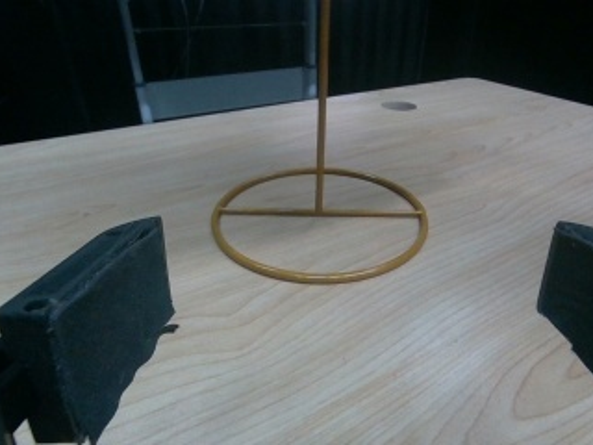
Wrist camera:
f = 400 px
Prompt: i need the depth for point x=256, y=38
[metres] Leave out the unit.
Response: 1.969

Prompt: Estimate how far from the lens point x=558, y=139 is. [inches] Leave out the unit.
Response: 17.5

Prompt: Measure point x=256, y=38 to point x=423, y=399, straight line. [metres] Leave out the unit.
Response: 2.059

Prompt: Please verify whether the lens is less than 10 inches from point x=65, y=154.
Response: no

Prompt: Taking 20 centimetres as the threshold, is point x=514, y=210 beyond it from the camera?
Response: yes

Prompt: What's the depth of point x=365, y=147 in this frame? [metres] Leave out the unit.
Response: 0.428

